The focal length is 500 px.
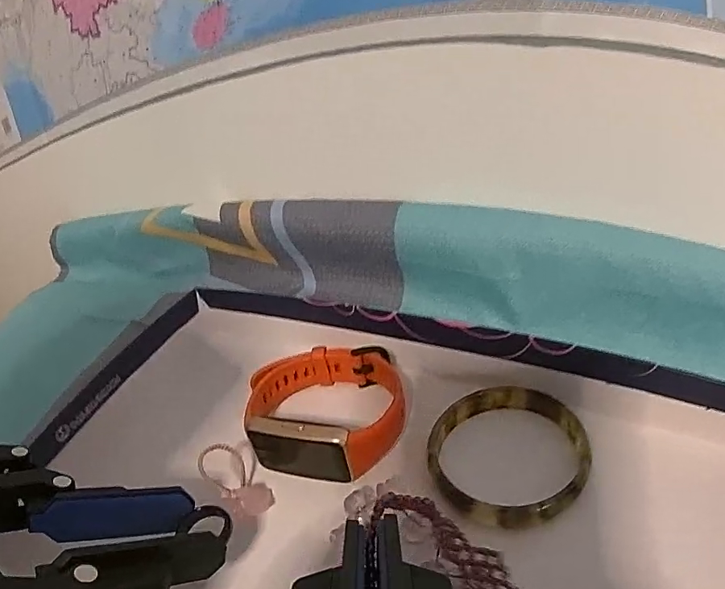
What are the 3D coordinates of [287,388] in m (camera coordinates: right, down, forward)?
(-0.034, 0.043, 0.221)

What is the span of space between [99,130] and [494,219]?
35.7 cm

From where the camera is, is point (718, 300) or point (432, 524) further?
point (718, 300)

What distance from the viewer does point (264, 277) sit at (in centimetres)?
35.8

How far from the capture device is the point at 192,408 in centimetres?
23.0

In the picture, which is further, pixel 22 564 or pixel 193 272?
pixel 193 272

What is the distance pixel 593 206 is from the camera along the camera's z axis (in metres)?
0.23

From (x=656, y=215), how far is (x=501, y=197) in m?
0.08

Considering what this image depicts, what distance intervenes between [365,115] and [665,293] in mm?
186

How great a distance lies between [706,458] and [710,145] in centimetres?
14.2

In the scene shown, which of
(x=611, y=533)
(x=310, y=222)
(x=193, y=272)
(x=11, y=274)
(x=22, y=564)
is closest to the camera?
(x=611, y=533)

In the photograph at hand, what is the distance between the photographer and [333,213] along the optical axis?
303mm

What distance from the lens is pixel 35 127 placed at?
44.5 centimetres

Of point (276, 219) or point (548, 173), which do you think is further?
point (276, 219)

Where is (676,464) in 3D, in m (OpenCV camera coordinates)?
(0.120, 0.058, 0.152)

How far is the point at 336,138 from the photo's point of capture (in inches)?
11.49

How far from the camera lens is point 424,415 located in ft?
0.64

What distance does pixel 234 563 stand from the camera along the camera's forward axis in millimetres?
155

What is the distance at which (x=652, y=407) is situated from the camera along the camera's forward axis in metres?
0.16

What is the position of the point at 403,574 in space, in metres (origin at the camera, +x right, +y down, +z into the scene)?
(0.008, 0.055, 0.086)

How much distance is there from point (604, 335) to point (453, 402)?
10.2cm

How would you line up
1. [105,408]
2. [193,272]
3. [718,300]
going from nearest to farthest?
[718,300] < [105,408] < [193,272]

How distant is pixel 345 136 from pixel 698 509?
0.856 ft
